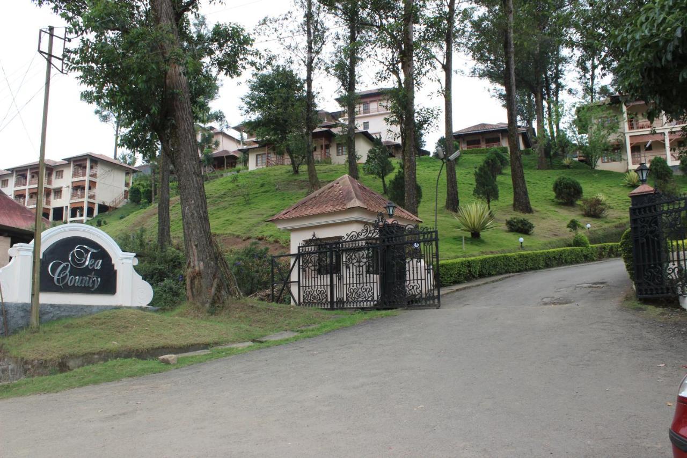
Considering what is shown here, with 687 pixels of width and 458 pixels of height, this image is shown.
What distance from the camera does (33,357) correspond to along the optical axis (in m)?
8.62

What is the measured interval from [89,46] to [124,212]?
139ft

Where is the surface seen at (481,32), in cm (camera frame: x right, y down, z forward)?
(834, -1191, 3030)

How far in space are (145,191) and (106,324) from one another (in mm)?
44091

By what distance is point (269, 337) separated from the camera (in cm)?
1059

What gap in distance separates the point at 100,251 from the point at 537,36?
121ft

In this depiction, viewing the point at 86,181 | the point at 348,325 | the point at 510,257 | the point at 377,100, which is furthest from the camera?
the point at 377,100

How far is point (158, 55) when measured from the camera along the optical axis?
39.8ft

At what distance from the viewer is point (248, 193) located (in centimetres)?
3638

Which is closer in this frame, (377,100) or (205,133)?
(205,133)

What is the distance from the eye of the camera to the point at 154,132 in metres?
13.7

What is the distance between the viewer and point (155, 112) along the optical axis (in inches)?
478

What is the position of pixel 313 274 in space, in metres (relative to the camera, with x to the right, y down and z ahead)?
(-0.87, 1.31, 14.56)

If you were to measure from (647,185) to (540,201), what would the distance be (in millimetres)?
24627

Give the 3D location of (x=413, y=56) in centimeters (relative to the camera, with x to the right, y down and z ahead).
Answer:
(305, -759, 2194)

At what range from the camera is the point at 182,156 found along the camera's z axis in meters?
12.9

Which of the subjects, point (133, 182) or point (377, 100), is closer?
point (133, 182)

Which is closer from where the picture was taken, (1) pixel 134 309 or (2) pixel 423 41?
(1) pixel 134 309

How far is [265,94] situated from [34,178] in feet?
117

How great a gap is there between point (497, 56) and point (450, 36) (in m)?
12.2

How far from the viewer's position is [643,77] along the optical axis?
7609 millimetres

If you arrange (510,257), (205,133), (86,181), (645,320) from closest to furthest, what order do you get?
(645,320), (510,257), (205,133), (86,181)

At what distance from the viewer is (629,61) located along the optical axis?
807 centimetres
